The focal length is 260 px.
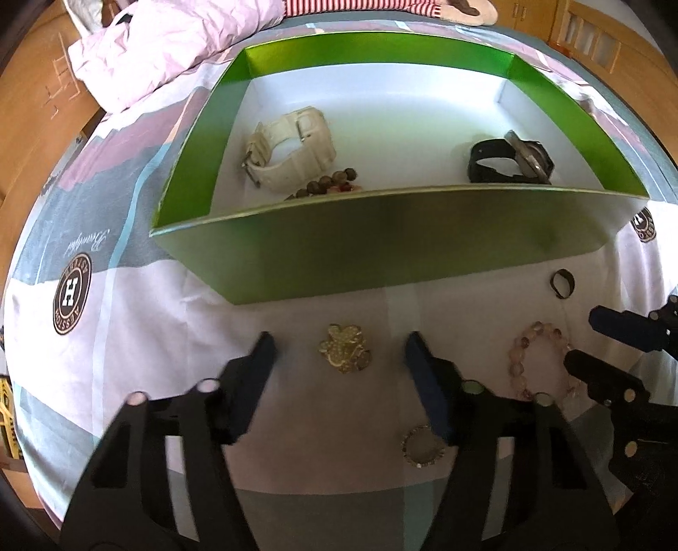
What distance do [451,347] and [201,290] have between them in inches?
5.52

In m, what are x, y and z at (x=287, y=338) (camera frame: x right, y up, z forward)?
(-0.025, -0.034, 0.125)

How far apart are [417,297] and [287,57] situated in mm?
223

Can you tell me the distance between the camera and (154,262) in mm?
148

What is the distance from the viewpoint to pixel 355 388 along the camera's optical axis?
0.370 feet

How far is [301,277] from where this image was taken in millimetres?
112

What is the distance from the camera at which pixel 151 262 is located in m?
0.148

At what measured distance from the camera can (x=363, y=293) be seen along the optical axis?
0.133 metres

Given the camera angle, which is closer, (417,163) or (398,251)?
(398,251)

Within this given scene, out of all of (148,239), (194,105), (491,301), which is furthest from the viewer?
(194,105)

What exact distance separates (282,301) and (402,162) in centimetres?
12.6

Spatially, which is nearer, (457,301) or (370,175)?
(457,301)

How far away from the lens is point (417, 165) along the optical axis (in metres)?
0.170

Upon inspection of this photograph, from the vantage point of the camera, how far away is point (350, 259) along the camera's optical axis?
0.101m

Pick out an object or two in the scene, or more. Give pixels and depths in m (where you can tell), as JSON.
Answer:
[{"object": "dark ring", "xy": [562, 282]}, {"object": "patterned bedsheet", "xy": [126, 321], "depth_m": 0.130}, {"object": "gold brooch", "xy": [345, 349], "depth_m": 0.117}, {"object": "black watch", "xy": [511, 159], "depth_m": 0.170}, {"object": "white watch", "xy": [293, 146]}, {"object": "pink quilt", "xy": [169, 46]}]

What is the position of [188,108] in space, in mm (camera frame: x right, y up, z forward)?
(-190, 205, 243)

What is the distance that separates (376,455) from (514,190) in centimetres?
12.3

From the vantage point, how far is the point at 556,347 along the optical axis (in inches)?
4.30
